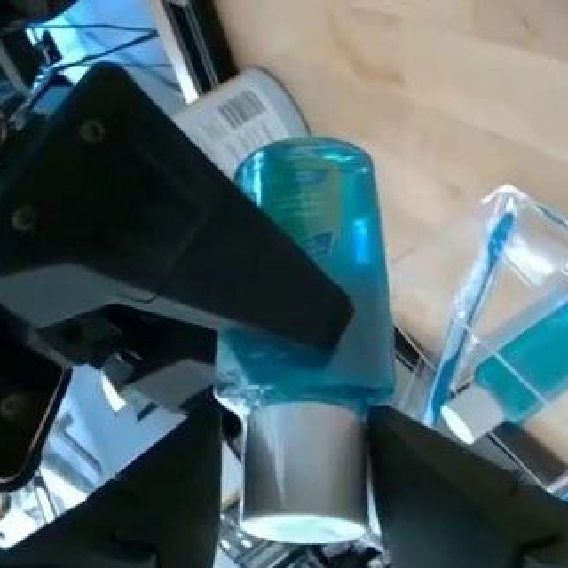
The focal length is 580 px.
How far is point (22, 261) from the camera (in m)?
0.122
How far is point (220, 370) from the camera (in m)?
0.111
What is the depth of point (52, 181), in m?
0.123
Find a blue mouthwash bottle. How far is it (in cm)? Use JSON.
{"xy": [565, 345], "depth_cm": 28.4}
